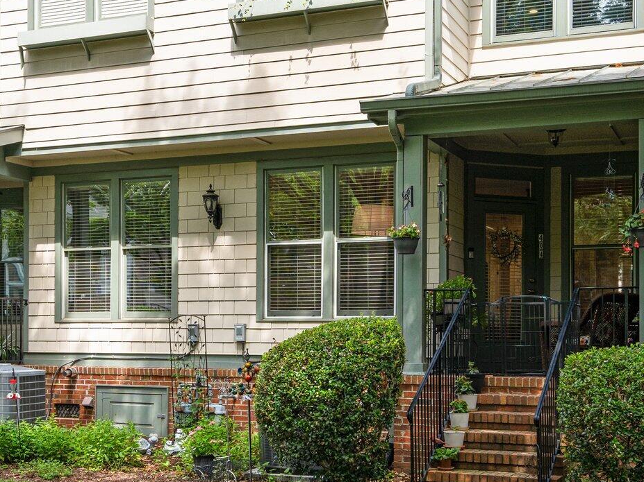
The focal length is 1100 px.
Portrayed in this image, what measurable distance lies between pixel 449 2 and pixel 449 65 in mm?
686

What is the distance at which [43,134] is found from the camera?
1320cm

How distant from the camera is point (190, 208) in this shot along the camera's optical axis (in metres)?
13.0

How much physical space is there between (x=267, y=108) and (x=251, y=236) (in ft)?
5.07

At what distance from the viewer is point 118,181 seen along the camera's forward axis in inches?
528

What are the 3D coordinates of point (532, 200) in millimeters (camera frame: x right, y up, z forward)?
(2444, 487, 12976)

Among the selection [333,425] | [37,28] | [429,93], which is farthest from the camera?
[37,28]

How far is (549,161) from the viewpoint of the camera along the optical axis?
511 inches

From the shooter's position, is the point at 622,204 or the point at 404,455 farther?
the point at 622,204

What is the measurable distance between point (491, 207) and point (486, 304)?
1.80 m

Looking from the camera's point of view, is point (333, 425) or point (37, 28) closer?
point (333, 425)

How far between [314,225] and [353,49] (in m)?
2.04

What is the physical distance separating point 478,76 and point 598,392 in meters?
4.72

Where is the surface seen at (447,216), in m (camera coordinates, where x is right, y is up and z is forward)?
(1.37, 0.27, 12.12)

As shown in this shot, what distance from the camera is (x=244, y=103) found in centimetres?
1212

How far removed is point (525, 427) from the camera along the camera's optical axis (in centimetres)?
1019

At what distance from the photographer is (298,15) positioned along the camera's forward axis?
38.9 feet

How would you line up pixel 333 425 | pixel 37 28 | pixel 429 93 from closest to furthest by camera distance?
pixel 333 425 < pixel 429 93 < pixel 37 28

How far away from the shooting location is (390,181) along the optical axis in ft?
39.4

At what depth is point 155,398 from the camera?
12822 millimetres

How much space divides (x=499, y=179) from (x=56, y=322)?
223 inches

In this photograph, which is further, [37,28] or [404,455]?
[37,28]

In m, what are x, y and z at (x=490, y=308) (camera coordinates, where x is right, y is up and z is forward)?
(1.82, -0.73, 12.14)
